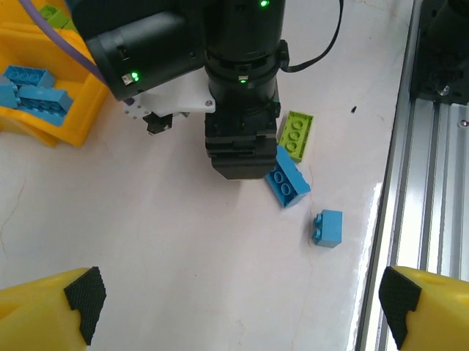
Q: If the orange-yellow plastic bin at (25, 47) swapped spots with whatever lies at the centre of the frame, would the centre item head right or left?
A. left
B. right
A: A
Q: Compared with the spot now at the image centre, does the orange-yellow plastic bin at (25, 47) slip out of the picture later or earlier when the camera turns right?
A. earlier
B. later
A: A
